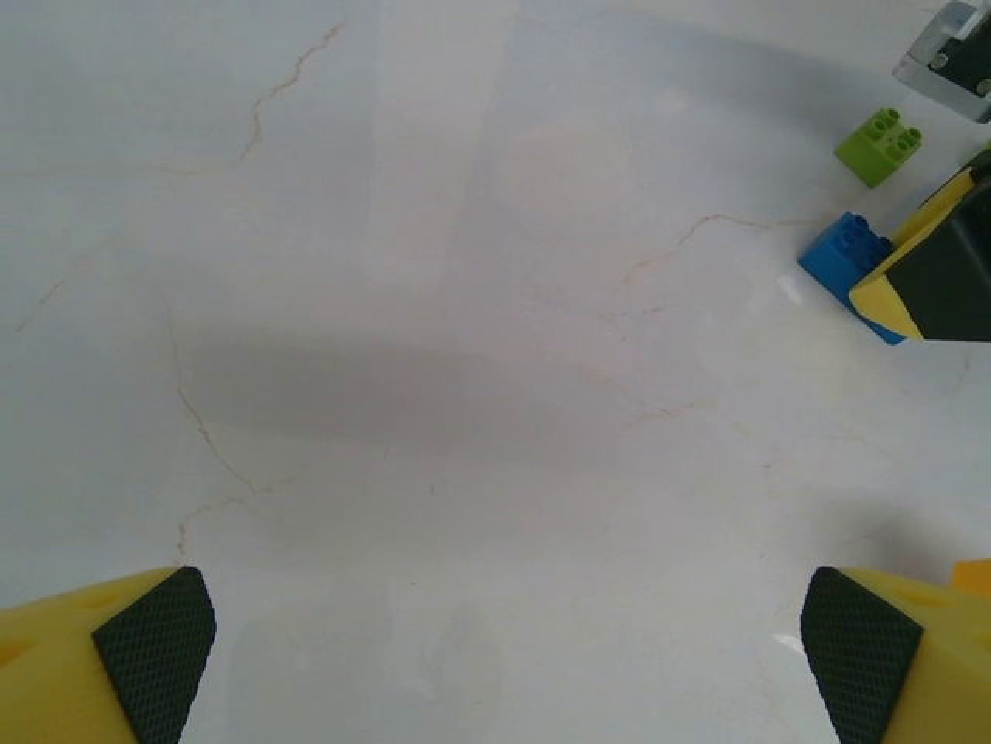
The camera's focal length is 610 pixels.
Question: If the image were mirrored left to right before planning, on which side, right or left, would the green brick at (x=878, y=148) appear?
[A] left [B] right
Answer: A

Question: If the image were rotated by four quarter turns, would the blue brick at (x=847, y=251) sit on the right or left?
[A] left [B] right
Answer: B

